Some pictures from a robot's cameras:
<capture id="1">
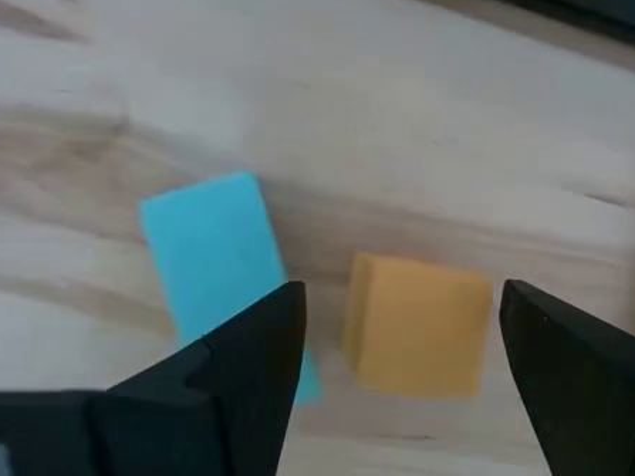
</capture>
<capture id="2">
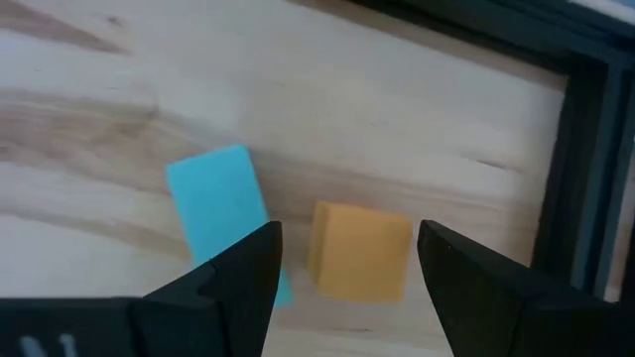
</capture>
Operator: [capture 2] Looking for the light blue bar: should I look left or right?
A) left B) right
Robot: A
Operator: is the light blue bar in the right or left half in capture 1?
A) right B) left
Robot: B
